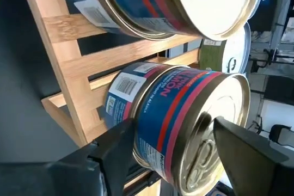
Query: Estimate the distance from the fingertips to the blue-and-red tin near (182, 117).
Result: I'd put it at 1.8cm.
